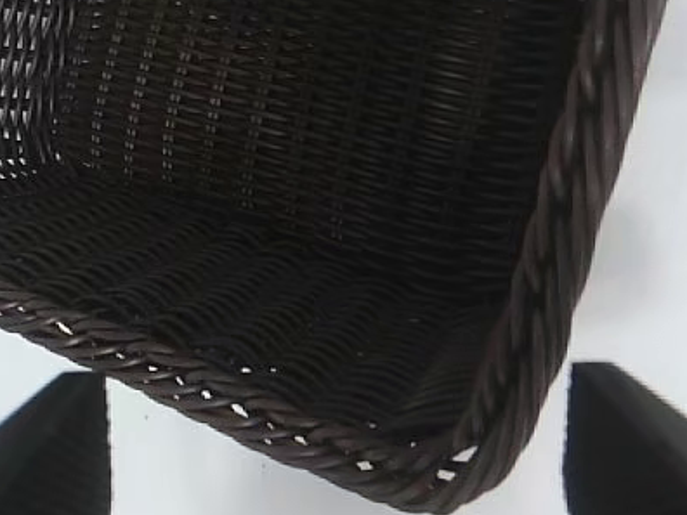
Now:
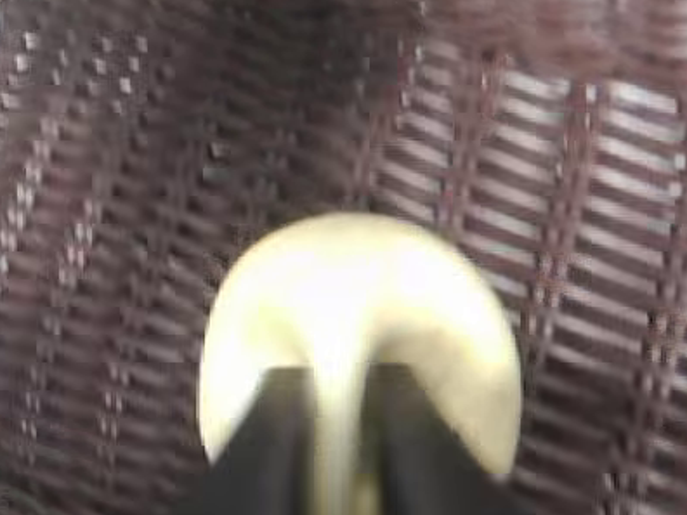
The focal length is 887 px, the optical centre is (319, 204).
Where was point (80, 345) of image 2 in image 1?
[150, 115]
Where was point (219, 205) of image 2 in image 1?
[215, 33]
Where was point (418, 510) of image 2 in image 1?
on the gripper
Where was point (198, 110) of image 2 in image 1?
out of view
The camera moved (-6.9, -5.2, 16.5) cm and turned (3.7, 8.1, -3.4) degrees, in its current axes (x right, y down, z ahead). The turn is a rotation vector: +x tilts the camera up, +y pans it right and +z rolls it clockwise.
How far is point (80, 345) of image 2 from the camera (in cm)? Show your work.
In image 1: (150, 115)
Lens distortion: small
Corrected for the turn = (150, 115) rotated by (-3.7, -8.1, 3.4) degrees = (21, 156)
Disparity in y = 156 - 345 = -189 px
Pixels from centre = 156 - 204 = -48 px
Depth = (focal length * move down - pixels from centre * move ahead) / disparity = (887 * (-5.2) - (-48) * 16.5) / (-189) = (-4612.4 - (-792)) / (-189) = -3820.4 / (-189) = 20.2 cm
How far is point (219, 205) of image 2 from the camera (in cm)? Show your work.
In image 1: (215, 33)
Lens distortion: small
Corrected for the turn = (215, 33) rotated by (-3.7, -8.1, 3.4) degrees = (96, 78)
Disparity in y = 78 - 205 = -127 px
Pixels from centre = 78 - 204 = -126 px
Depth = (focal length * move down - pixels from centre * move ahead) / disparity = (887 * (-5.2) - (-126) * 16.5) / (-127) = (-4612.4 - (-2079)) / (-127) = -2533.4 / (-127) = 19.9 cm
